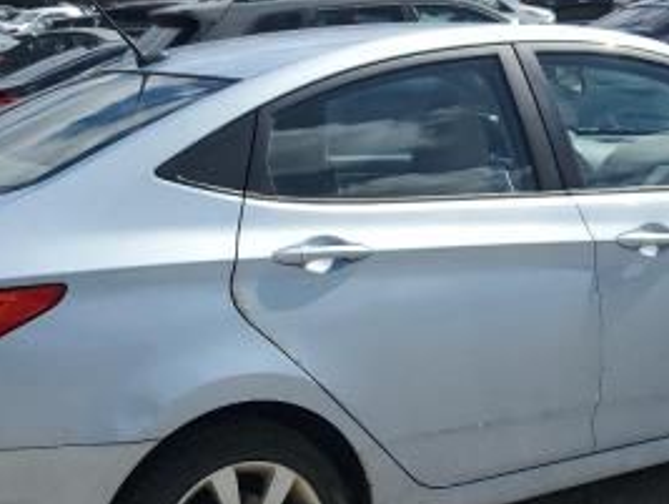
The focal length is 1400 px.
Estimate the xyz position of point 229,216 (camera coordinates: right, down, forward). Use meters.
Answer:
(-0.27, -0.09, 3.60)

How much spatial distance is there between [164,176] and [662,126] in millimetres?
1792

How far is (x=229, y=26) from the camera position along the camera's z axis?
9415 millimetres

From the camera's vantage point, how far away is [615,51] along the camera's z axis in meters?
4.48

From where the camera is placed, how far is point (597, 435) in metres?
4.21

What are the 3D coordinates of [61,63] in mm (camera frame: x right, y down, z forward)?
(-2869, -1967, 14982)

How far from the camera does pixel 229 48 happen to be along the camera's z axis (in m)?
4.39

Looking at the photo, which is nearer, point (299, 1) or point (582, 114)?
point (582, 114)

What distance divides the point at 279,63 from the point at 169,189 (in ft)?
2.01

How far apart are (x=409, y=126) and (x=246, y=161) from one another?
0.56 meters

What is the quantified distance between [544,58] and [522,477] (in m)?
1.27

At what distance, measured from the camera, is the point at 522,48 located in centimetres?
427

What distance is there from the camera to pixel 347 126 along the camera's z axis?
3909mm

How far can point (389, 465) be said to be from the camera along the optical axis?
3.80 meters

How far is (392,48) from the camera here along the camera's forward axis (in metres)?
4.07

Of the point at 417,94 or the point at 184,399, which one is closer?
the point at 184,399

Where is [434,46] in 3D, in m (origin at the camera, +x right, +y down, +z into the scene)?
(0.29, -0.59, 4.12)

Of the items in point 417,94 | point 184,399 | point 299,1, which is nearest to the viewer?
point 184,399

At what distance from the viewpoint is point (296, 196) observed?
12.2 ft

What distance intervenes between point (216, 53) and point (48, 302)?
129 centimetres

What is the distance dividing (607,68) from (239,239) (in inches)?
59.5

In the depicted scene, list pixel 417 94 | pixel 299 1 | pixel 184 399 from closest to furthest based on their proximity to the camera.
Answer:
pixel 184 399 → pixel 417 94 → pixel 299 1

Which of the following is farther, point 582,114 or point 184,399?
point 582,114
